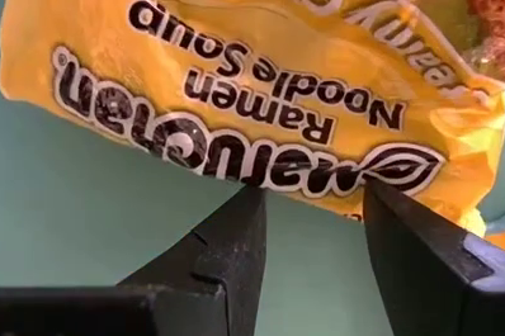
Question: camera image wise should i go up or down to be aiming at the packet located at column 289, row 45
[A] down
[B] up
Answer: [B] up

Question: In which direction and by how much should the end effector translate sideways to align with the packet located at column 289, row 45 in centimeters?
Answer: left: 1.0 centimeters

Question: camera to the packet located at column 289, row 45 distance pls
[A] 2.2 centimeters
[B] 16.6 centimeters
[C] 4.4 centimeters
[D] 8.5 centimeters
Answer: [D] 8.5 centimeters

